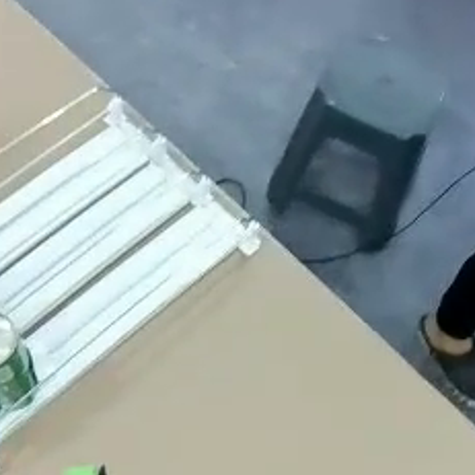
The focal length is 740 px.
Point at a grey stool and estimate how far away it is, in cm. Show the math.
Pixel: (377, 99)
Edges: (302, 115), (418, 163)
Span in pixels = √((418 − 302)² + (163 − 115)²) = 126 px
Actual span ≈ 27.2 cm
Distance = focal length × actual span ÷ span in pixels = 740 × 27.2 ÷ 126 = 159.7 cm
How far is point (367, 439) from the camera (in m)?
0.731
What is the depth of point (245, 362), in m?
0.745
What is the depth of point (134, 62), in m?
1.990
